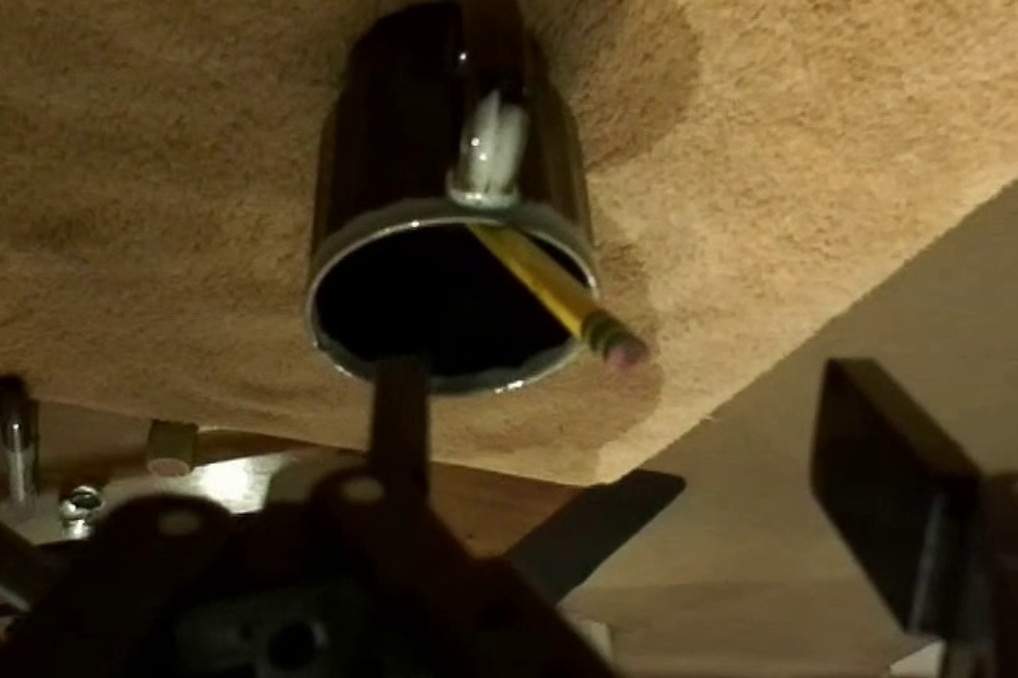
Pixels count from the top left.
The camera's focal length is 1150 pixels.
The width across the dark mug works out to 0.064 m.
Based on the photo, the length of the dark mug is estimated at 0.104 m.
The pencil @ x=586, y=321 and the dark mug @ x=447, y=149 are 0.050 m apart.
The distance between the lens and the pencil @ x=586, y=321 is 0.258 m.
